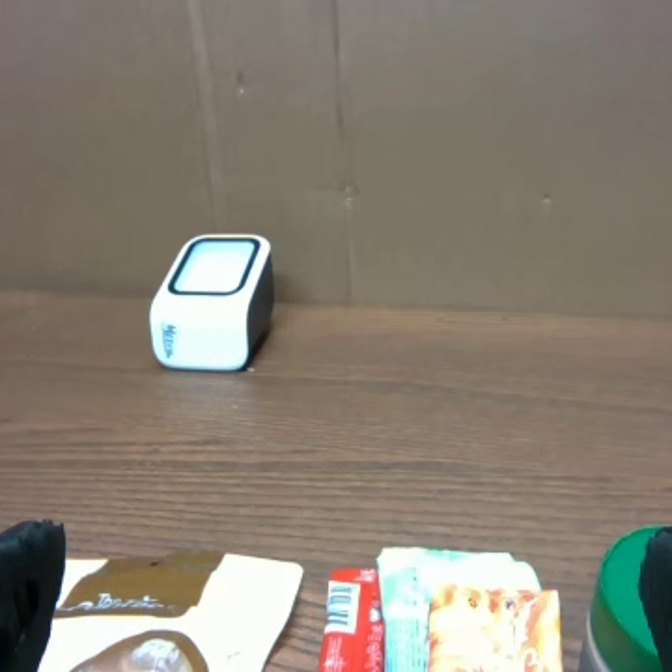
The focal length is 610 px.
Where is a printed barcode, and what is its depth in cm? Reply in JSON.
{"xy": [342, 590], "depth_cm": 30.6}
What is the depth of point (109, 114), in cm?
63.2
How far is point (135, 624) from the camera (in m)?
0.267
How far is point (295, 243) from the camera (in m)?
0.642
